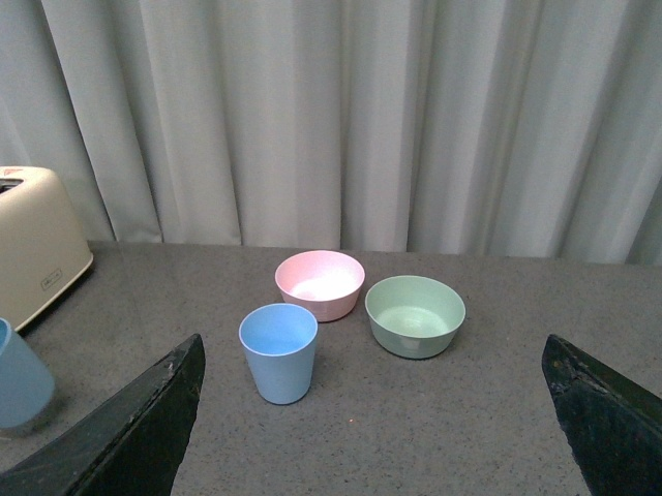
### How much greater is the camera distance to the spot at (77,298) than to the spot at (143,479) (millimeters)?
Approximately 515mm.

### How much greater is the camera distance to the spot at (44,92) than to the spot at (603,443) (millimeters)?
Approximately 503mm.

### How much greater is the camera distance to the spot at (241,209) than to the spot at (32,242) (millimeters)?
Approximately 169mm.

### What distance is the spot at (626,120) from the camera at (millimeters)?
It's 592mm away.

